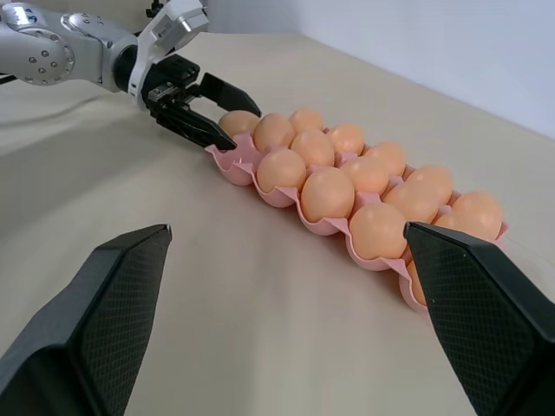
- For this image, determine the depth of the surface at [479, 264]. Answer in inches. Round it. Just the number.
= 3
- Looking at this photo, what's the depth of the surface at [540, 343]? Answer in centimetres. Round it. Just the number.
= 5
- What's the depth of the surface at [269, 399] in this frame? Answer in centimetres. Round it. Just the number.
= 18
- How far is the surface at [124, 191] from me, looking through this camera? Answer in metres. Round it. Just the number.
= 0.30
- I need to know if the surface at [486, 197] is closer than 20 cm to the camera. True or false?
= False.
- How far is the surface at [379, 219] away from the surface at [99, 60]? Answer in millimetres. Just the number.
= 293
